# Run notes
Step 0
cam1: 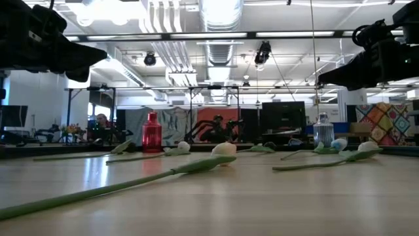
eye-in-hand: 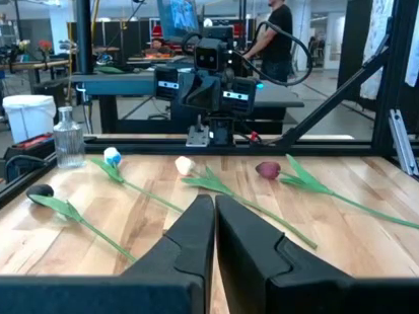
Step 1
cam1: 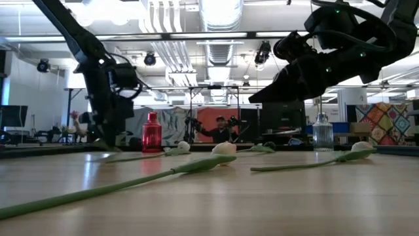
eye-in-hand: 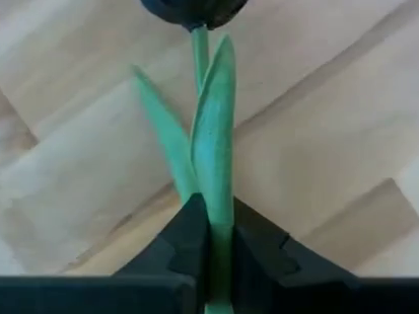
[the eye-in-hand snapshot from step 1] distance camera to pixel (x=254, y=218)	8.7 cm.
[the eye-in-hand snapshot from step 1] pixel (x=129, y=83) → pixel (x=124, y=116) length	1.3 cm.
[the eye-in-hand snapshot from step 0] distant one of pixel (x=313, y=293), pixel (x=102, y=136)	Pixel (x=102, y=136).
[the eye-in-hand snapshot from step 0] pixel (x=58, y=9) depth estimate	469.8 cm.
